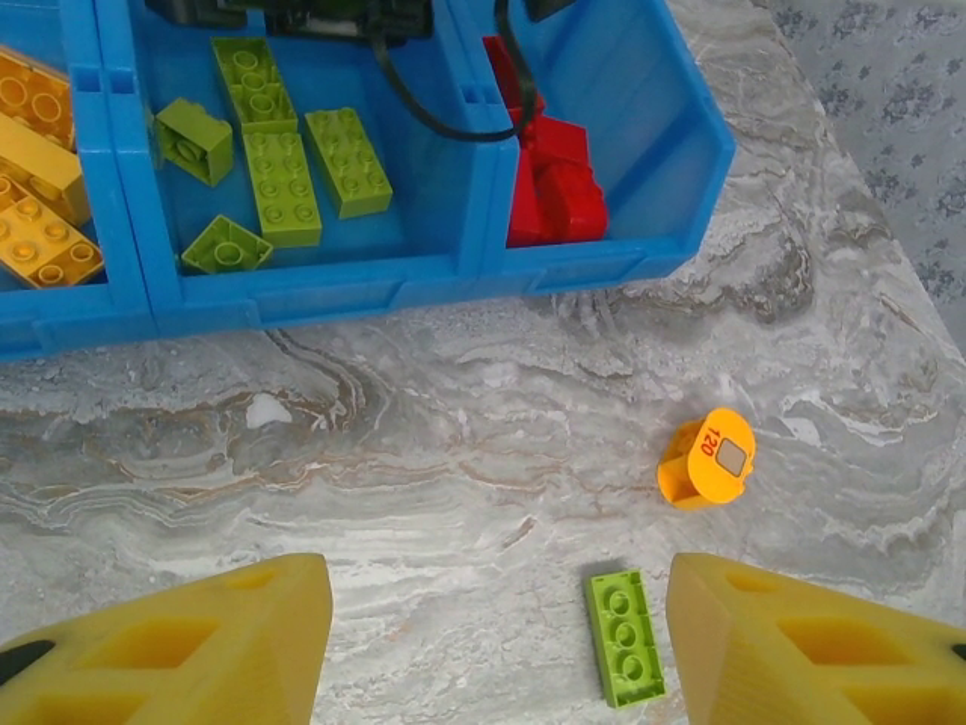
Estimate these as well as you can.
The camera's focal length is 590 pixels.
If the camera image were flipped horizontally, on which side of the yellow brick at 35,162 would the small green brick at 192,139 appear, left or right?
Left.
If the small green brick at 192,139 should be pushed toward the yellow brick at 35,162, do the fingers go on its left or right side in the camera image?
Right.
